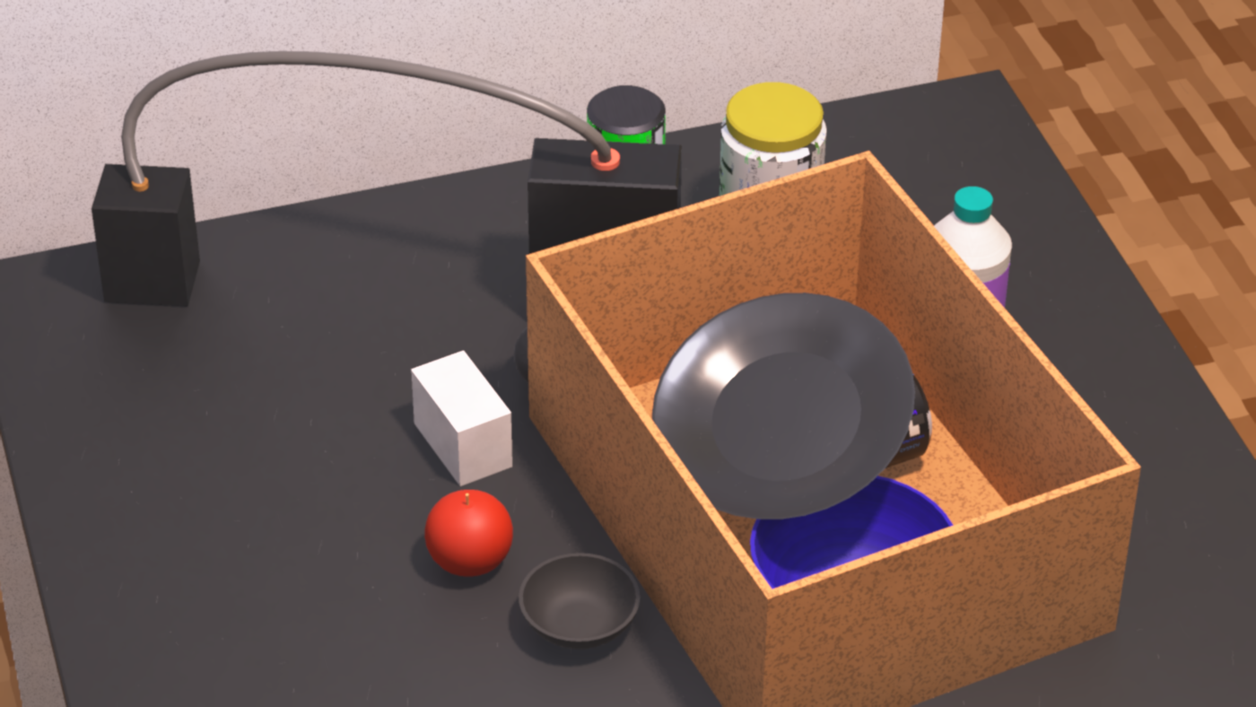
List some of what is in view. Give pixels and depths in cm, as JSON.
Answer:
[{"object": "block", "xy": [462, 418], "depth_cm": 247.8}]

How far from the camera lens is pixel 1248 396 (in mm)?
3717

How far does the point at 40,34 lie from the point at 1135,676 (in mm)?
1096

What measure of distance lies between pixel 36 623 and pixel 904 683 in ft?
3.955

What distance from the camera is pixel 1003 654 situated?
2351mm

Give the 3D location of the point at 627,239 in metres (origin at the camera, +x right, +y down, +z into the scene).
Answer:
(0.000, -0.089, 2.479)

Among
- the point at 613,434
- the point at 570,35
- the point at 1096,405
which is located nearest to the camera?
the point at 613,434

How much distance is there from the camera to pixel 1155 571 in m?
2.441

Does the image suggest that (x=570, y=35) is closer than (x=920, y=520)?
No

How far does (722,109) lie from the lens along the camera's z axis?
3053 mm

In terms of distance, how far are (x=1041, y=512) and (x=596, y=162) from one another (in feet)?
1.656

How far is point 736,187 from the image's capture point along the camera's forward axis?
2.645 metres

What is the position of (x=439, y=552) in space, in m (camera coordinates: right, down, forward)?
(-0.142, 0.149, 2.403)

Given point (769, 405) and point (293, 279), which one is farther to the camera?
point (293, 279)

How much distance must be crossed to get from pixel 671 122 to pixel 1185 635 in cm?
86.7

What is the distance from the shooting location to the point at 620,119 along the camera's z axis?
2654 millimetres

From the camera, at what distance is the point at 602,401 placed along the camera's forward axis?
7.825ft

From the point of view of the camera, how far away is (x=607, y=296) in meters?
2.509
